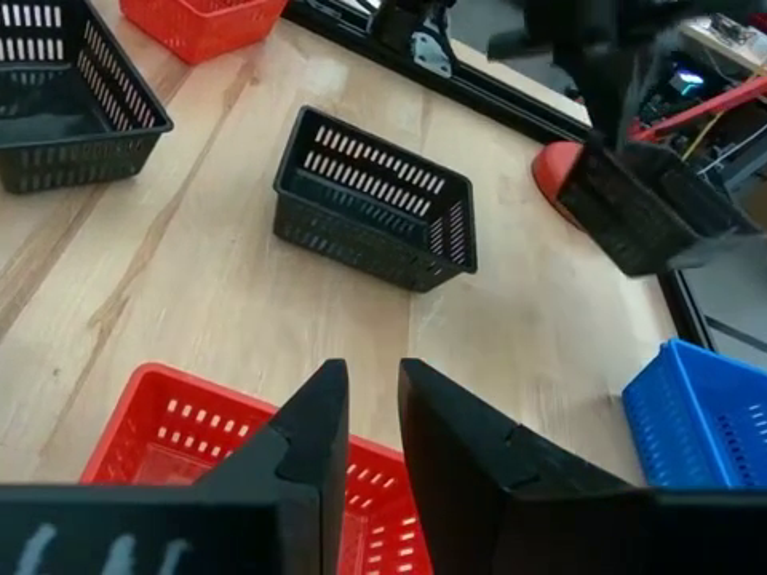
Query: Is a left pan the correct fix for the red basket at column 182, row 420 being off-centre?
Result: Yes
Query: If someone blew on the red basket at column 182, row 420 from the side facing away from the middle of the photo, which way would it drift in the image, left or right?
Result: Right
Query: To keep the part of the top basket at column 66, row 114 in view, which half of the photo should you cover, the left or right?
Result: Right
